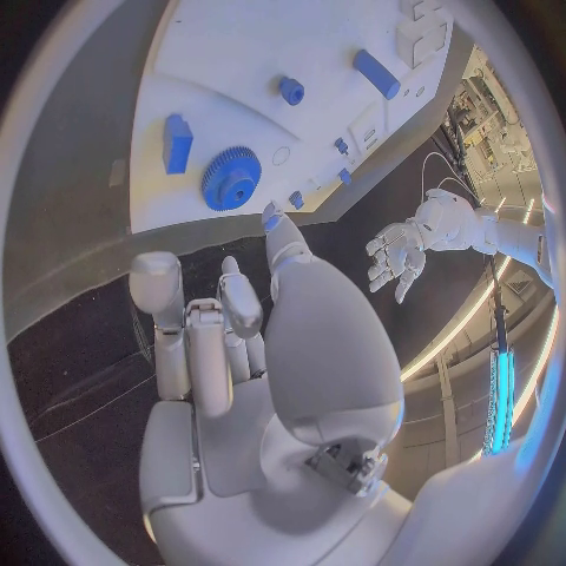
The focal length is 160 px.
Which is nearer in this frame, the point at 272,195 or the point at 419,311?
the point at 272,195

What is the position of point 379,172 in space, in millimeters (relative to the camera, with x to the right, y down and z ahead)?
(362, -314, 452)

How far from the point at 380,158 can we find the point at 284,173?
343 mm

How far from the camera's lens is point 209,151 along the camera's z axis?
0.10 meters

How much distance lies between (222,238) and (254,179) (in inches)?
4.90

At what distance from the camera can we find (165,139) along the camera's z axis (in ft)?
0.22

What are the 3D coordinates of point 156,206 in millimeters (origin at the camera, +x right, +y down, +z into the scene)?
(-106, -53, 109)

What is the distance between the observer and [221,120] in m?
0.09

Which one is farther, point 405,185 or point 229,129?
point 405,185

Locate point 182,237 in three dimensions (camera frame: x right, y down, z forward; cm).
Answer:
(-11.9, -4.5, 17.5)

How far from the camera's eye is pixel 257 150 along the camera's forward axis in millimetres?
133

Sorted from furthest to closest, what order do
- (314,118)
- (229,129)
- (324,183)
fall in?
(324,183) → (314,118) → (229,129)

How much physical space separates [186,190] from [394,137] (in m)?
0.43

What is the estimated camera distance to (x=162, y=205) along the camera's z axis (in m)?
0.11

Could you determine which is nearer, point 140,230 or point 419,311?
point 140,230

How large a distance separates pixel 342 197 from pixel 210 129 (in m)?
0.47

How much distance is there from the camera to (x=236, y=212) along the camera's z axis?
20.6 centimetres

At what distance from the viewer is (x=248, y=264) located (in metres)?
0.80

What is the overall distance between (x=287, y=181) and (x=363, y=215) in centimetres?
64.3

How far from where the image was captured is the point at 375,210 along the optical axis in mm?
649

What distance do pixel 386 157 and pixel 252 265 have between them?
0.68m

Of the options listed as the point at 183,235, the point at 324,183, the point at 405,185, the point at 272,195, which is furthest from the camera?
the point at 405,185

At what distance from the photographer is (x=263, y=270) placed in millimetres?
838
